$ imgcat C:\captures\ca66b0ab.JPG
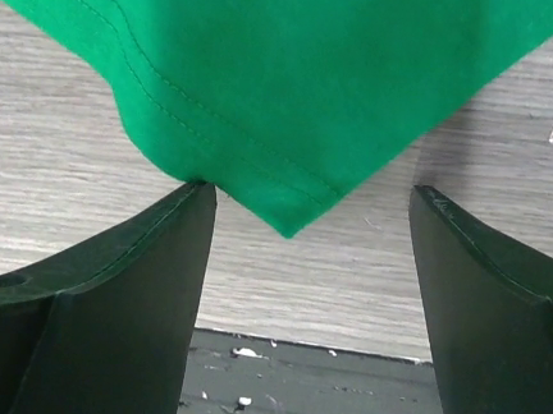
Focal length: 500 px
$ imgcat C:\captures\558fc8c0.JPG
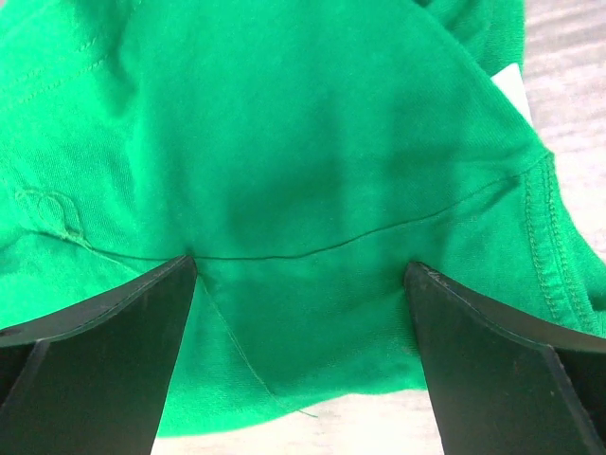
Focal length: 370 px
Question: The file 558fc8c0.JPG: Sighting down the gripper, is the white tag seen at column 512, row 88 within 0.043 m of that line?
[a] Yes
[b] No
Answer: [b] No

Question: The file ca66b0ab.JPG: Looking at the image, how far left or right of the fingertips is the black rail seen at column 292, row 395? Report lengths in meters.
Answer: left by 0.008 m

